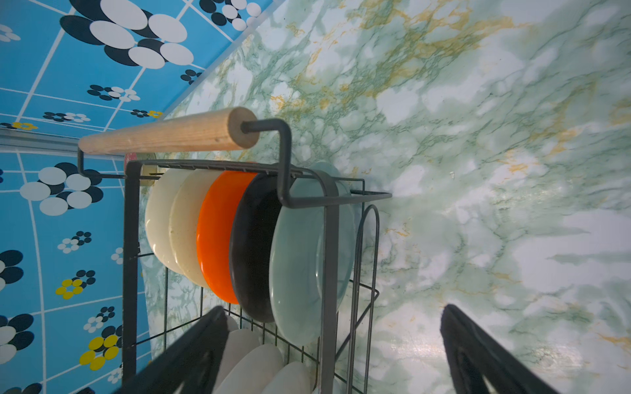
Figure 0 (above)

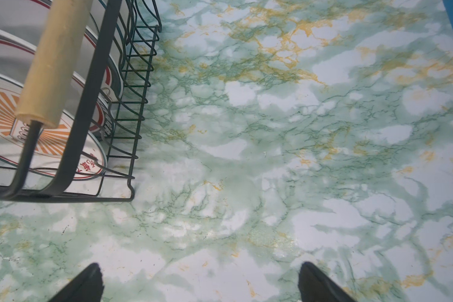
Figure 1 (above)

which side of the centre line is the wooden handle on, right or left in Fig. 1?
left
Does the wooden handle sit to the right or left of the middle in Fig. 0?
left
